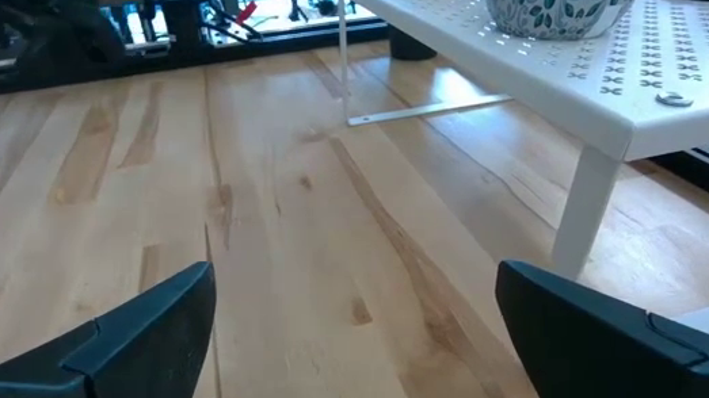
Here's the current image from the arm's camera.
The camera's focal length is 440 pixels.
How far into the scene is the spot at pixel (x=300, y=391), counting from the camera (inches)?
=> around 8.2 in
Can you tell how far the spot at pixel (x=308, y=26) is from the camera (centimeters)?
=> around 69.0 cm
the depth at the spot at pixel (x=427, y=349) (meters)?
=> around 0.227 m
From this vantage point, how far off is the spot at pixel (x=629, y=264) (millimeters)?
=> around 277 mm
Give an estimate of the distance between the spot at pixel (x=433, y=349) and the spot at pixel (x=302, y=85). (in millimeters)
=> around 393 mm
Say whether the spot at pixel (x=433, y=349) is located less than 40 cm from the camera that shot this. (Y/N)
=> Y
